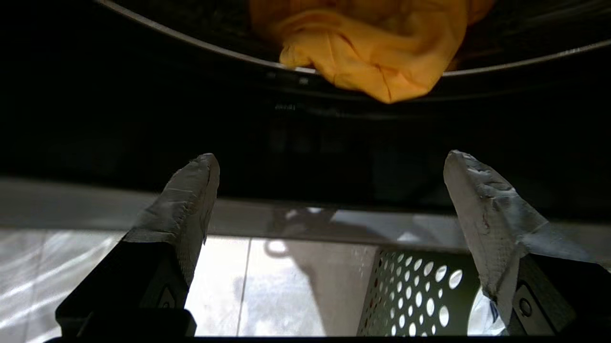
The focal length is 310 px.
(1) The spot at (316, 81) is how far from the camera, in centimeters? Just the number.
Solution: 20.4
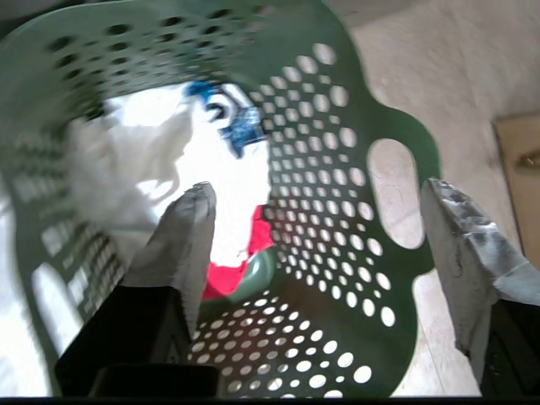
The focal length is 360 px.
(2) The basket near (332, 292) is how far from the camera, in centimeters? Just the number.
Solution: 48.2
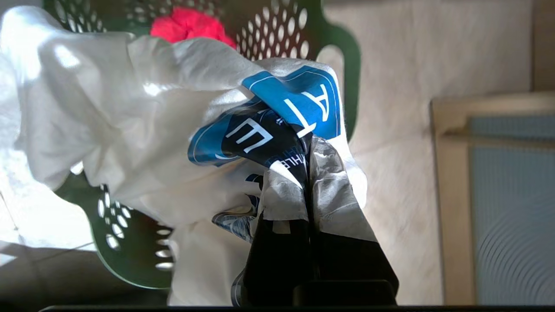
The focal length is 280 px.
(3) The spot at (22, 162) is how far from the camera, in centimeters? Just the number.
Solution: 48.6
